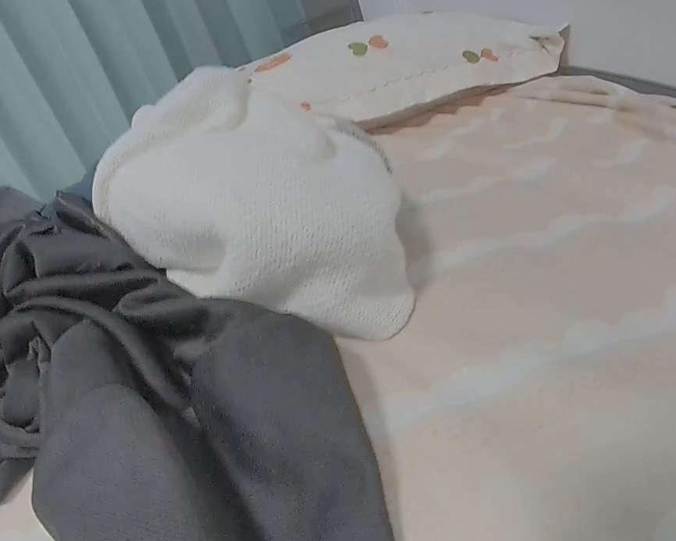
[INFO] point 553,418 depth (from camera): 127 mm.
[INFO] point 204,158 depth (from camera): 187 mm.
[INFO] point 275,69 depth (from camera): 473 mm.
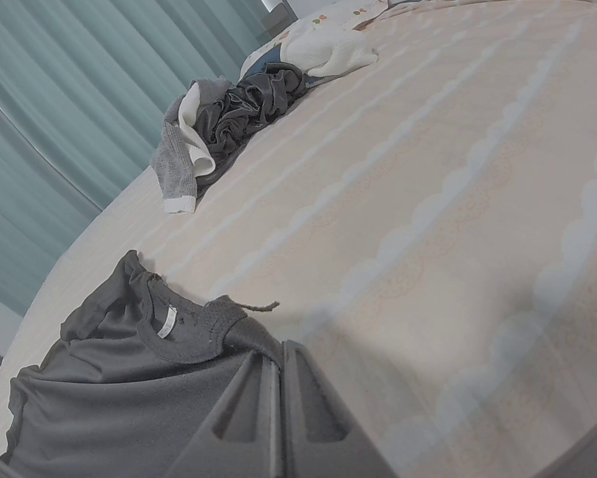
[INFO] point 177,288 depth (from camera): 223 mm.
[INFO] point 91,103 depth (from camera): 1035 mm.
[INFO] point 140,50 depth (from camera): 1004 mm.
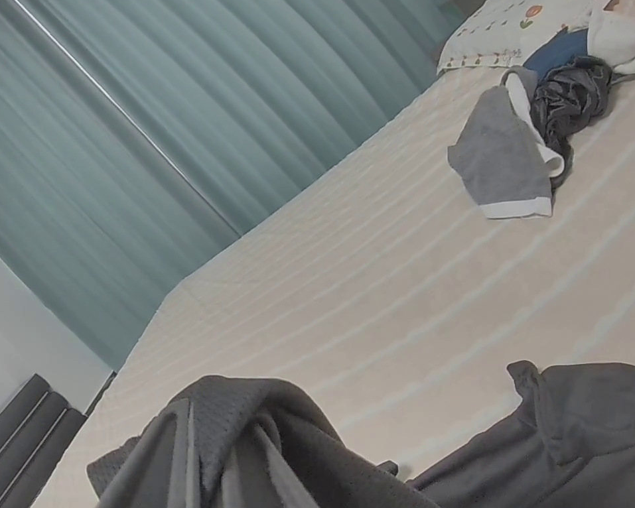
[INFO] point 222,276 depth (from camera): 1250 mm.
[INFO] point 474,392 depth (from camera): 349 mm.
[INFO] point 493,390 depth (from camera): 338 mm.
